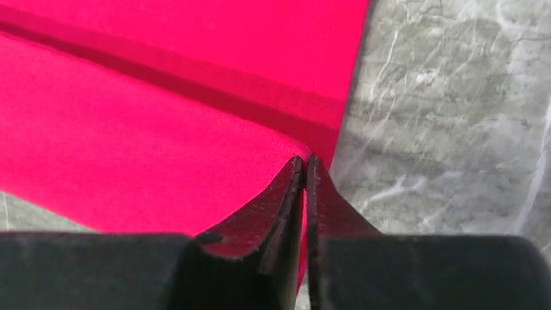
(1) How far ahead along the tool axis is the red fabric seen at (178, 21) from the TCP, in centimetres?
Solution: Approximately 6.8 cm.
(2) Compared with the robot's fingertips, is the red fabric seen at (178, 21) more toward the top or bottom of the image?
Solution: Top.
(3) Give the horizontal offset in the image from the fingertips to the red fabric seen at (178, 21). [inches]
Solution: Left 2.4 in.
